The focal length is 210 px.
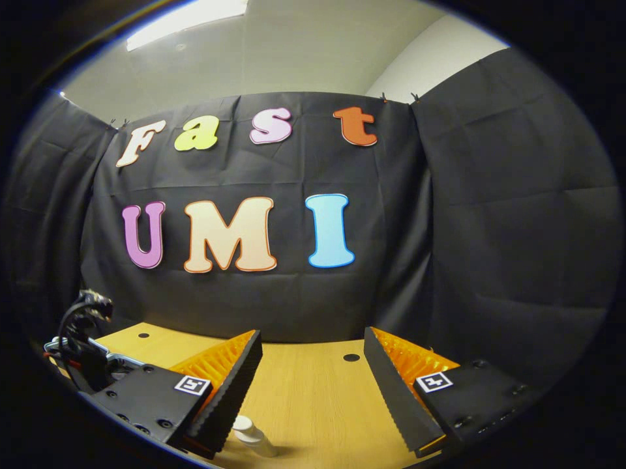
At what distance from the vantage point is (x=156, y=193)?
73.1cm

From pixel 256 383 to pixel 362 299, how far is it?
0.551 m

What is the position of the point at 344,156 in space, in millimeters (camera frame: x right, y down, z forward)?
(139, -392, 860)

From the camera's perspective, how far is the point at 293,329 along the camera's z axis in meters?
0.765

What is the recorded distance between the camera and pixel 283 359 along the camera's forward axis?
0.617 metres

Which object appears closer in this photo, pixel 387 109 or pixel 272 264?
pixel 272 264

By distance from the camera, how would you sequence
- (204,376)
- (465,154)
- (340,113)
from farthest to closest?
(340,113)
(465,154)
(204,376)

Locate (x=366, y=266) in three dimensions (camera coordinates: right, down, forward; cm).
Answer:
(21.7, 14.7, 81.3)

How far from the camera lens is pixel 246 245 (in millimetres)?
776

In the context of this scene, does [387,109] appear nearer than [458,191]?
No

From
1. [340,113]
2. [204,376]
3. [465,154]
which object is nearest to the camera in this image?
[204,376]

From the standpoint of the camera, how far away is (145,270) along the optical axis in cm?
69.6

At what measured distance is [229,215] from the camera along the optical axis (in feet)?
2.555

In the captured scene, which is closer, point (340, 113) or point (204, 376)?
point (204, 376)

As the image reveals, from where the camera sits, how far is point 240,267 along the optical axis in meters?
0.765

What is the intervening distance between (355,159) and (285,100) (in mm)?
524

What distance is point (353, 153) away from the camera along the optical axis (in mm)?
866

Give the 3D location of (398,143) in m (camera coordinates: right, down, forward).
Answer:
(0.426, -0.518, 0.891)

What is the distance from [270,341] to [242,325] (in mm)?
140

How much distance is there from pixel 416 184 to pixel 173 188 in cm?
111.7

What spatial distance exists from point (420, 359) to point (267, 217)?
76.6cm

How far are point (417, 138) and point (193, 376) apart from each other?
1.247 metres

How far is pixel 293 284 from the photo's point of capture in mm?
782
